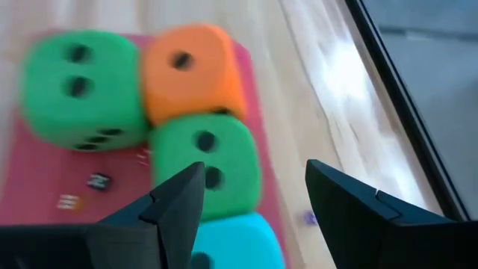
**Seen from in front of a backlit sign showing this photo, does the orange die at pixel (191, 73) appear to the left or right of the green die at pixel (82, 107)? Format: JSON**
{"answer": "right"}

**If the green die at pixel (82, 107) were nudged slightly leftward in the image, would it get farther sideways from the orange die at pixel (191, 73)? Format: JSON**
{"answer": "yes"}

